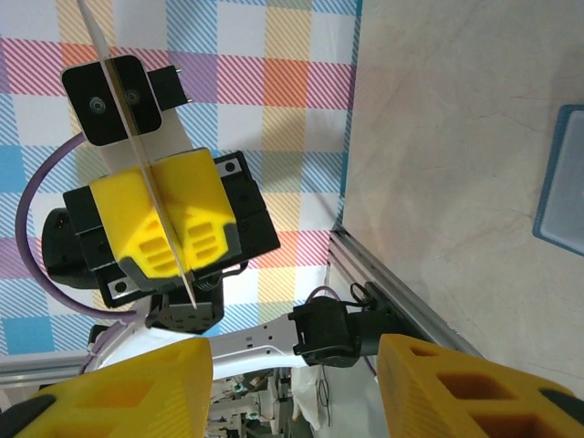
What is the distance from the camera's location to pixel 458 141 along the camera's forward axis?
1.269 feet

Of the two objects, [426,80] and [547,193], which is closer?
[547,193]

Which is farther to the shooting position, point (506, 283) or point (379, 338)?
point (379, 338)

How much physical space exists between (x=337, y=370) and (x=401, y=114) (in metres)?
0.555

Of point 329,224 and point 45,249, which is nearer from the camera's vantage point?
point 45,249

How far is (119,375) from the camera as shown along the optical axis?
7.2 centimetres

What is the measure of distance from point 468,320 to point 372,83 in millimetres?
398

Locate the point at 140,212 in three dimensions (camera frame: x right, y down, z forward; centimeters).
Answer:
(-5.3, -0.3, 12.8)

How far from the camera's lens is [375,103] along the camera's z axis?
57.9cm

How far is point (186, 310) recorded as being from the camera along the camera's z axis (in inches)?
12.07

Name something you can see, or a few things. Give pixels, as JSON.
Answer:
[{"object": "held card", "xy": [131, 135]}]

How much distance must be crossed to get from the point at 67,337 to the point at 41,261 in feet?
0.584

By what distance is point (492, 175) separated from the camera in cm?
34.1

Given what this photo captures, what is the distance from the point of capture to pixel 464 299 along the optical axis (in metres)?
0.382

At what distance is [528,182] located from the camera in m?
0.301

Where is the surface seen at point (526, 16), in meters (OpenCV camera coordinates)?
(0.201, -0.171, 0.299)

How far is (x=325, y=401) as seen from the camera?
2.797ft

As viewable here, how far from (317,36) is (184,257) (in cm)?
65.2
